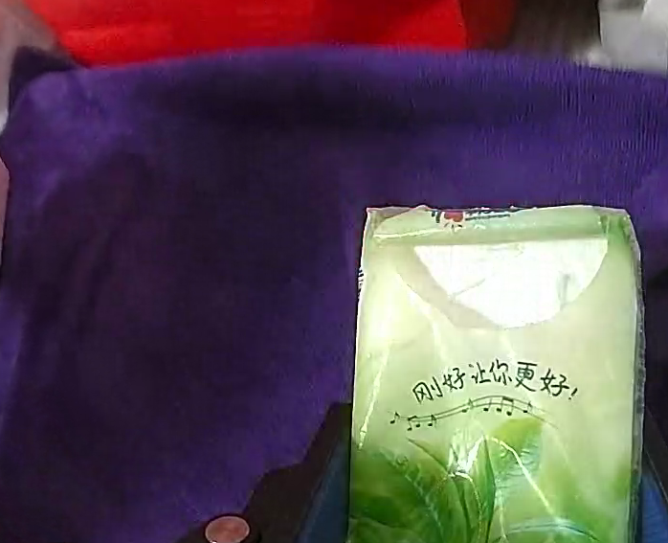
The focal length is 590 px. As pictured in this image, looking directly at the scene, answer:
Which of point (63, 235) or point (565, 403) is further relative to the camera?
point (63, 235)

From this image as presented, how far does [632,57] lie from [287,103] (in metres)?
0.12

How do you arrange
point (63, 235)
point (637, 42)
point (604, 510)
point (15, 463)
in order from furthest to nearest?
point (63, 235), point (15, 463), point (637, 42), point (604, 510)

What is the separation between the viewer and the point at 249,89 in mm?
217

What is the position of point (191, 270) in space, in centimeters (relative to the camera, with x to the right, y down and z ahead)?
(-5.3, 0.0, 21.6)

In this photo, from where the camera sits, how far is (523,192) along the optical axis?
172mm

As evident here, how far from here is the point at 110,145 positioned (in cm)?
26.0

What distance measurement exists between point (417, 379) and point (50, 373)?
180 mm

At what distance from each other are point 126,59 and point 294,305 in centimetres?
15.5

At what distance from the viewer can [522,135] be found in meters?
0.17

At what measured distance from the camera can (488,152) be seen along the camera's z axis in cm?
18.0

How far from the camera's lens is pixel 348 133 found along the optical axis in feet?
0.68

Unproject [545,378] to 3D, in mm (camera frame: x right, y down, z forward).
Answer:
(35, 18, 94)

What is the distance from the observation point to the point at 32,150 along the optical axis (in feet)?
0.90

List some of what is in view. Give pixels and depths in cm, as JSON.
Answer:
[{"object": "green tissue pack", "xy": [493, 414], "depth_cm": 9.6}, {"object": "purple towel", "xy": [190, 287], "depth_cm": 21.3}]

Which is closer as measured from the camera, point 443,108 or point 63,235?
point 443,108

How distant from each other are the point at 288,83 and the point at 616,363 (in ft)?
0.51

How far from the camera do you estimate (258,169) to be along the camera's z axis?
8.79 inches
